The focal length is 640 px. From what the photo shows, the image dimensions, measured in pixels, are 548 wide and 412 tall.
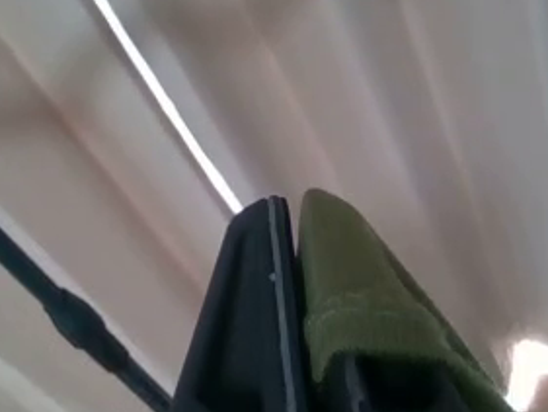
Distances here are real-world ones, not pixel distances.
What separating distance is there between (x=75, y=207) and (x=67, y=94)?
0.137 metres

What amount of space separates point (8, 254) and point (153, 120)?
253 millimetres

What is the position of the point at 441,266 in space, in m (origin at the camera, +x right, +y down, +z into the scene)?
(0.225, 0.082, 0.863)

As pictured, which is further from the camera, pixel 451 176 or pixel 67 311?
pixel 451 176

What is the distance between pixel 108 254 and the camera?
763mm

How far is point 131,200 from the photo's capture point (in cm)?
74.4

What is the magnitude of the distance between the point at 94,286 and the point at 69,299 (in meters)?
0.289

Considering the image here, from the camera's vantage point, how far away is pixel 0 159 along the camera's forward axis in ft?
2.145

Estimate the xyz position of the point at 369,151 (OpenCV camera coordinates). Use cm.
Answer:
(10.9, -6.1, 73.8)

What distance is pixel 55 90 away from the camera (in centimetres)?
64.2

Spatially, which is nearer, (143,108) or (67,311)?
(67,311)

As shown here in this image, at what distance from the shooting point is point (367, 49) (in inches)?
25.93

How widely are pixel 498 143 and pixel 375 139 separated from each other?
0.148 meters

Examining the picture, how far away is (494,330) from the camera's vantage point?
980 mm

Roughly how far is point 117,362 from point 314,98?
343 millimetres

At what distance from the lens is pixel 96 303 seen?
0.776m

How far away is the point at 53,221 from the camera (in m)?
0.708

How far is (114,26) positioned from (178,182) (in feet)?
0.629

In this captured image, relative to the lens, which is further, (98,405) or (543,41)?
(98,405)

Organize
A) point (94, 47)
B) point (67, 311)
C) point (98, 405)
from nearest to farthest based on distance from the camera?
point (67, 311) → point (94, 47) → point (98, 405)

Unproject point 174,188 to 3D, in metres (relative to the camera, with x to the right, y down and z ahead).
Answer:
(-0.112, -0.019, 0.718)

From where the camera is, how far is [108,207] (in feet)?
2.427

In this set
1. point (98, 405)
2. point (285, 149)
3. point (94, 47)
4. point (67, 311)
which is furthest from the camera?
point (98, 405)
